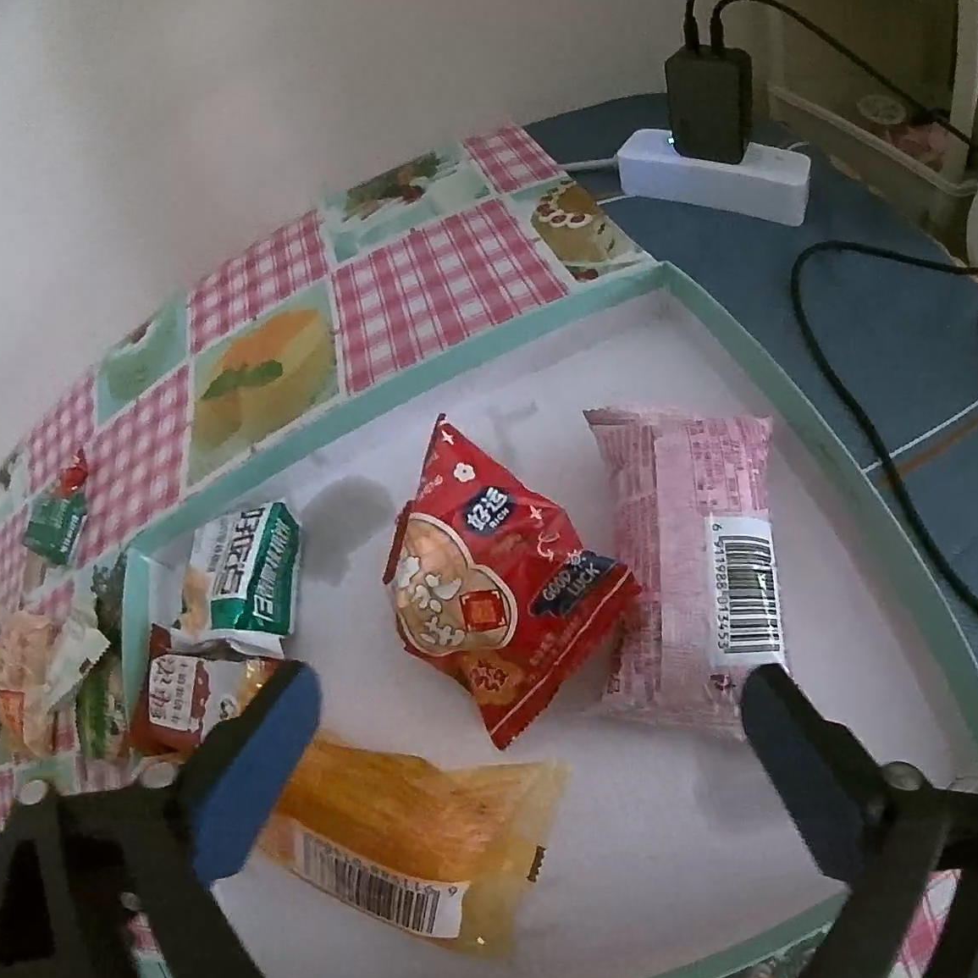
**If you had to point to where the green-white packet near (255, 570) isn't, would you point left or right of centre?**
right

**Which vertical edge of the picture, left or right, is nearest to the black charger?**
right

**In the camera's image, would moving the orange packet near (416, 815) straight to the right head it toward the pink packet near (687, 544)?**
yes

**If a robot cleared objects in order of distance from the camera, farthest first, would the orange packet near (416, 815) be cleared before the black charger?**
no

**Going left to right through the image, is the black charger the first of the orange packet near (416, 815) and the black charger you would count?**
no

**If a second camera were placed far out along the first camera's view direction, facing back at it, which object would it see as more distant, the black charger or the orange packet near (416, 815)?**
the orange packet

